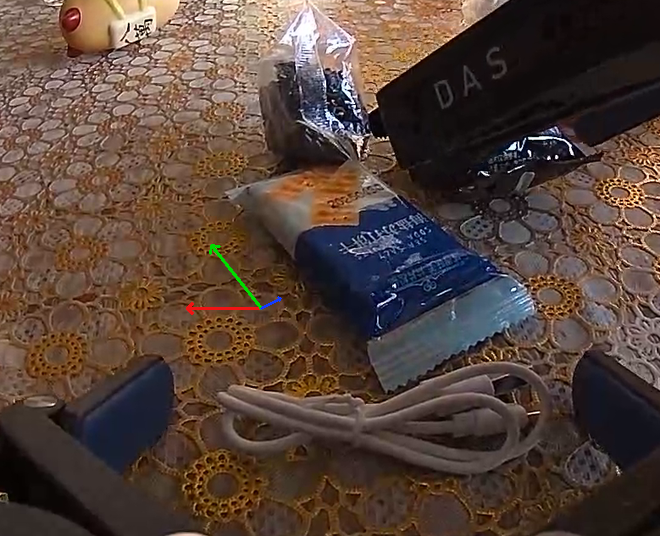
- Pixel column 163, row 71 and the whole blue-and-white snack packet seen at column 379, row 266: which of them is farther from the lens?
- pixel column 163, row 71
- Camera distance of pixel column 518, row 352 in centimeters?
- 16.6 centimeters
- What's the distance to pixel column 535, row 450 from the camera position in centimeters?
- 14.4 centimeters
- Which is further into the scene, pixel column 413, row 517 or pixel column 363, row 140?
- pixel column 363, row 140
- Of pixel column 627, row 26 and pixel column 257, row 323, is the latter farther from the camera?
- yes
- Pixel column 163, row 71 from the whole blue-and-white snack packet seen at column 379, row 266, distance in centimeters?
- 20.5 centimeters
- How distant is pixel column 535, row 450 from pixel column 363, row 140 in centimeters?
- 12.1 centimeters
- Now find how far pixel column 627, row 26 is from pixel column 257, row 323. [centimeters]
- 12.6 centimeters
